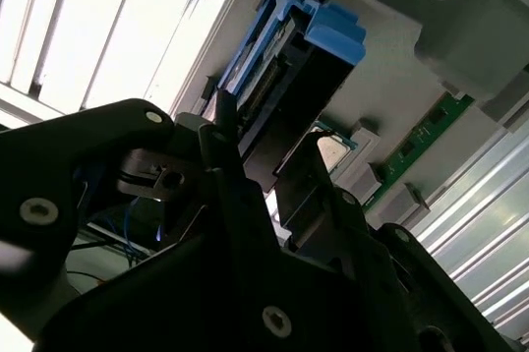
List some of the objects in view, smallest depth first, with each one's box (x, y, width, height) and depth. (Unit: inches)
1. green circuit board: [363, 93, 111, 117], 10.0 in
2. gray plastic part: [330, 122, 50, 65], 10.9 in
3. gray plastic part: [340, 163, 42, 41], 11.4 in
4. gray plastic part: [369, 184, 59, 44], 11.6 in

